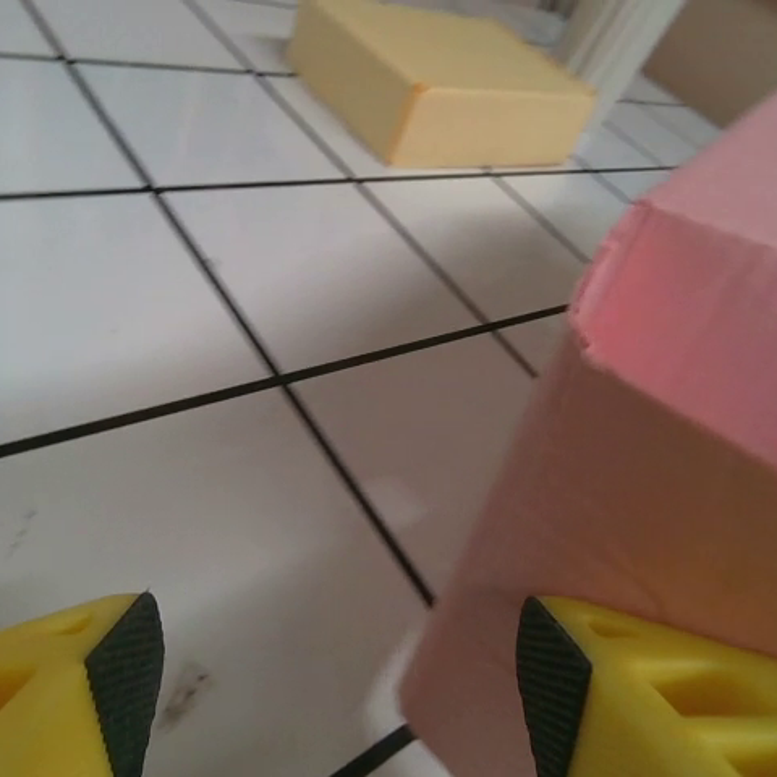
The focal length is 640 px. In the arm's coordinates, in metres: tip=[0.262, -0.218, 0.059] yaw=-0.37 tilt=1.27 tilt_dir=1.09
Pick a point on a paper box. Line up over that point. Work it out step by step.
Paper box: at (674, 492)
Spot straight below the gripper: (251, 737)
Offset right in the image: about 0.026 m
Offset up in the image: about 0.002 m
Image right, in the arm's axes = (cos(yaw), sin(yaw)) = (cos(-0.37), sin(-0.37)) = (0.932, -0.362)
Image up, in the arm's axes = (-sin(yaw), cos(yaw)) = (0.362, 0.932)
Move = offset right * image right + offset up * image up = 0.026 * (0.932, -0.362) + 0.002 * (0.362, 0.932) = (0.025, -0.008) m
New position = tip + move = (0.262, -0.218) + (0.025, -0.008) = (0.287, -0.226) m
Distance to move = sqrt(0.025^2 + (-0.008)^2) = 0.026 m
Lined up before moving (within 0.02 m)? 0.026 >= 0.02, so no
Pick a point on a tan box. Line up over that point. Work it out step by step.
Tan box: at (439, 89)
Spot straight below the gripper: (251, 737)
Offset right in the image: about 0.054 m
Offset up in the image: about 0.271 m
Image right, in the arm's axes = (cos(yaw), sin(yaw)) = (cos(-0.37), sin(-0.37)) = (0.932, -0.362)
Image up, in the arm's axes = (-sin(yaw), cos(yaw)) = (0.362, 0.932)
Move = offset right * image right + offset up * image up = 0.054 * (0.932, -0.362) + 0.271 * (0.362, 0.932) = (0.148, 0.233) m
New position = tip + move = (0.262, -0.218) + (0.148, 0.233) = (0.410, 0.015) m
Distance to move = sqrt(0.148^2 + 0.233^2) = 0.276 m
Lined up before moving (within 0.02 m)? 0.276 >= 0.02, so no
